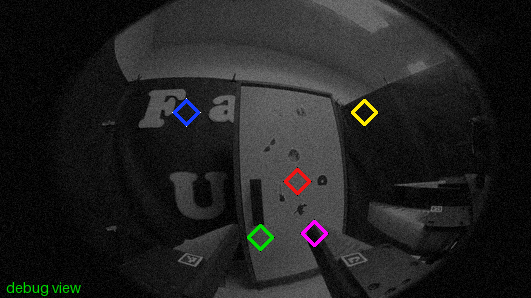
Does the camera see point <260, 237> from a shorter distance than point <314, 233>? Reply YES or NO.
NO
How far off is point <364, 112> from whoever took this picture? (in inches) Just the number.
42.7
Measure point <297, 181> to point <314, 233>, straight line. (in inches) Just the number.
12.3
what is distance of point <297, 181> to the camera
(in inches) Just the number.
16.3
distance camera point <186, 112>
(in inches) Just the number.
30.7
